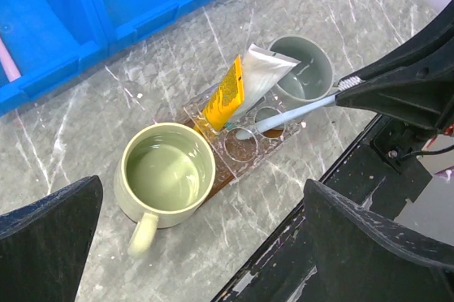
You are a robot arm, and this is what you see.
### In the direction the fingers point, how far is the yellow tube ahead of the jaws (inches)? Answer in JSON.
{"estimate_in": 6.7}

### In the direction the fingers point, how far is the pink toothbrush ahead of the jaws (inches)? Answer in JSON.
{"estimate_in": 10.2}

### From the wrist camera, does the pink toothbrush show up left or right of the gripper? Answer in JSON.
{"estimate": "left"}

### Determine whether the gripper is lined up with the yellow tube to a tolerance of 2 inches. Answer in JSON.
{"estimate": false}

